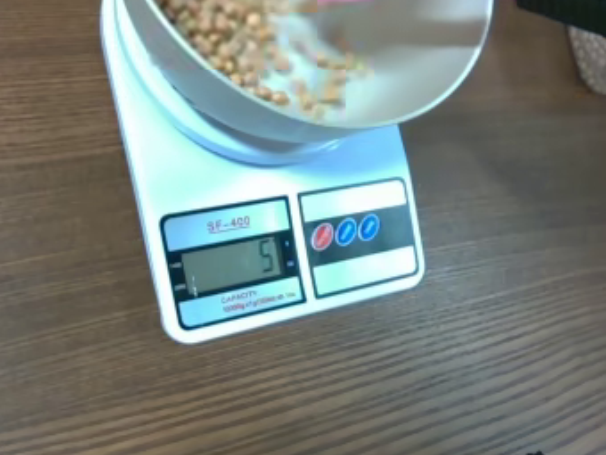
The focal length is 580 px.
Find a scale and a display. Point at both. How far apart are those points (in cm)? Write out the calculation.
Scale: pixel (282, 220), depth ≈ 29.3 cm
Display: pixel (234, 264), depth ≈ 28.3 cm
Difference in the image plane ≈ 3.3 cm
Depth difference = 29.3 - 28.3 = 1.0 cm
Straight-line distance = √(difference in the image plane² + depth difference²) = √(3.3² + 1.0²) = 3.4 cm
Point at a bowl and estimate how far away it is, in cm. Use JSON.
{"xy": [416, 29], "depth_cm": 28.5}
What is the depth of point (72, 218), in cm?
27.7
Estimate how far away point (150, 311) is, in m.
0.285
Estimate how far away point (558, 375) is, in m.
0.371
